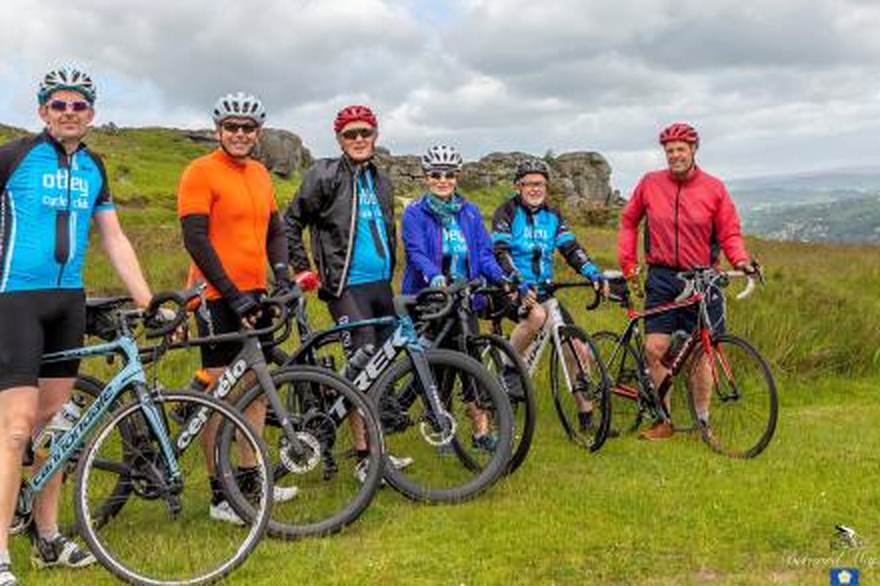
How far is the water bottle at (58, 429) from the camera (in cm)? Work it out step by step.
Opposite edges: (77, 405), (33, 454)
Actual span ~ 38.5 cm
Span in pixels = sqrt((77 - 33)**2 + (454 - 405)**2) = 66 px
Focal length ~ 830 px
Distance from the camera = focal length * actual span / span in pixels = 830 * 38.5 / 66 = 484.2 cm
